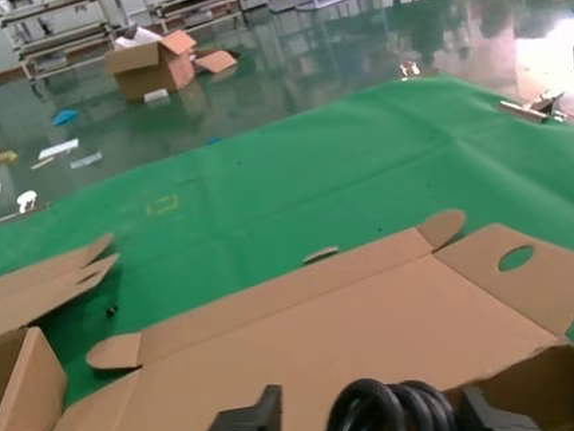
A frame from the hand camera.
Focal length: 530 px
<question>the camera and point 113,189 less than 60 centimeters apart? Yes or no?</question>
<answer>no</answer>
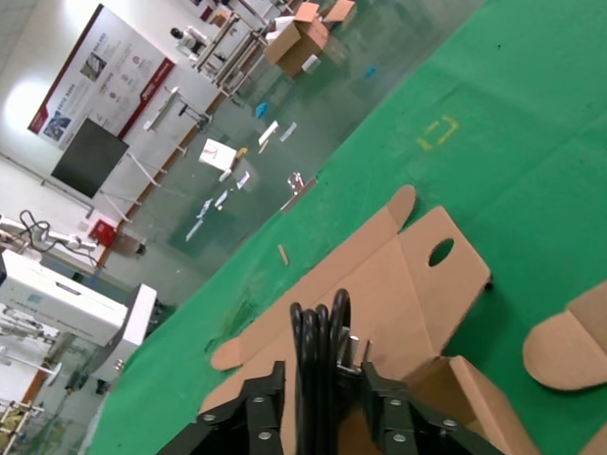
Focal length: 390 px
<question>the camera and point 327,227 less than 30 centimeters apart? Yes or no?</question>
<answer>no</answer>
